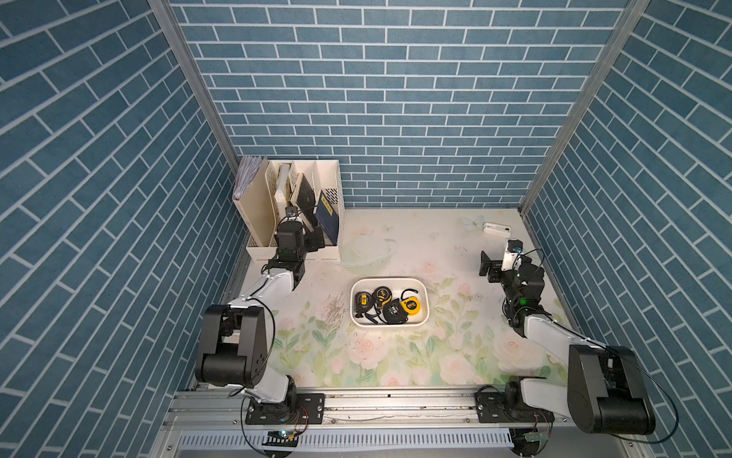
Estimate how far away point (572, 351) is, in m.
0.463
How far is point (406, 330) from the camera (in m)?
0.897
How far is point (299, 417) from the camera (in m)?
0.733
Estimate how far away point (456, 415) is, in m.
0.746
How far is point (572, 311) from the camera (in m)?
0.980
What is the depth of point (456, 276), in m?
1.035
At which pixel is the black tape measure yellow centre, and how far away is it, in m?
(382, 295), 0.933 m
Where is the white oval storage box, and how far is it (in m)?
(375, 302), 0.925 m
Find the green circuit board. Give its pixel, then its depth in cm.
(282, 435), 72.6 cm
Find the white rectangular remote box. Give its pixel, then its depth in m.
(505, 231), 1.141 m
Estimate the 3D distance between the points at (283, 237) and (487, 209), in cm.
95.3
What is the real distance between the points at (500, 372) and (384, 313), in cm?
37.8
